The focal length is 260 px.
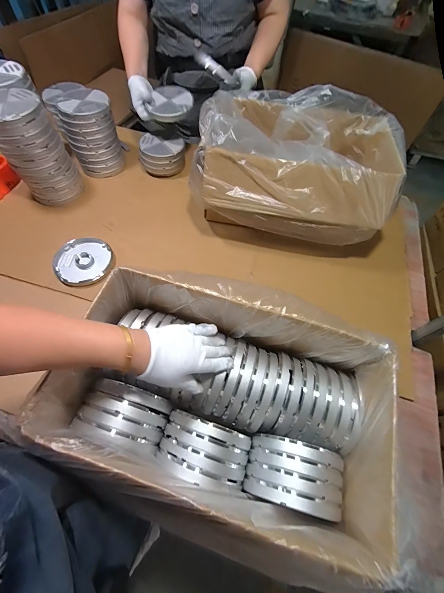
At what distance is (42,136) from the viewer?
0.60 meters

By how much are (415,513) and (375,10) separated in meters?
2.41

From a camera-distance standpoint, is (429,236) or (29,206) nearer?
(29,206)

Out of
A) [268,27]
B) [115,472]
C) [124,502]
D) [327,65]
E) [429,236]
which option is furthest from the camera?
[327,65]

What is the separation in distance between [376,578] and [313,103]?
845mm

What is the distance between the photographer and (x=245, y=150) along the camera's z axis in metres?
0.54

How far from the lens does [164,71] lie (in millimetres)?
855

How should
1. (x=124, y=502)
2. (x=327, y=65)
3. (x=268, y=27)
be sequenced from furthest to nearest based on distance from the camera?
1. (x=327, y=65)
2. (x=268, y=27)
3. (x=124, y=502)

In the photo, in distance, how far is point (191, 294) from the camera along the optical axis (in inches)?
16.19

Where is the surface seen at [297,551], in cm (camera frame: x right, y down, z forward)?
(7.9, 26.5, 27.2)

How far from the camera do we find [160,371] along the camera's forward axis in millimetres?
345

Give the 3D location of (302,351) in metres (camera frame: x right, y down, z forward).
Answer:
(0.139, 0.094, 0.450)

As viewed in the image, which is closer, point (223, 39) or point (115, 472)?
point (115, 472)

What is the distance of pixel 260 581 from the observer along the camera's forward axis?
0.77m

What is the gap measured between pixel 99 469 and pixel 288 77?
85.23 inches

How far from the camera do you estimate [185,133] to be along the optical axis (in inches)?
36.76

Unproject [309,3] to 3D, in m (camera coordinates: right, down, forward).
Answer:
(0.613, -2.036, 1.818)

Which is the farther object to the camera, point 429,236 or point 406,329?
point 429,236

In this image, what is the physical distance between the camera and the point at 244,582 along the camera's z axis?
786 mm

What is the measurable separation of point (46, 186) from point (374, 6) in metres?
2.15

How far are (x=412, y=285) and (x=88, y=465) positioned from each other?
77.8 centimetres

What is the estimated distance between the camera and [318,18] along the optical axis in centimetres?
159.8

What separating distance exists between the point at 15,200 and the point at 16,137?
0.726ft
